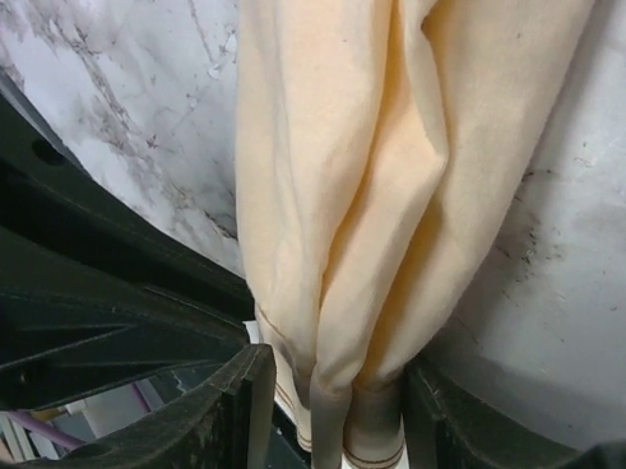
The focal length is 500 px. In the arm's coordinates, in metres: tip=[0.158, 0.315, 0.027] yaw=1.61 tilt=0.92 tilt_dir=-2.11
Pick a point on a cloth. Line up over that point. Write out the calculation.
Cloth: at (397, 98)
Spot straight below the gripper: (337, 355)
Gap right in the image ≈ 0.028 m
Gap up in the image ≈ 0.073 m
Image right, in the arm's axes = (cos(yaw), sin(yaw)) = (cos(1.61), sin(1.61)) = (-0.039, 0.999)
Image up, in the arm's axes = (-sin(yaw), cos(yaw)) = (-0.999, -0.039)
Move = gap right · image right + gap up · image up = 0.028 · (-0.039, 0.999) + 0.073 · (-0.999, -0.039) = (-0.074, 0.025) m
Target = tip + move = (0.158, 0.315) + (-0.074, 0.025) = (0.084, 0.340) m
Distance to move = √((-0.074)² + 0.025²) = 0.078 m
Already lined up (within 0.02 m)? 0.078 ≥ 0.02, so no
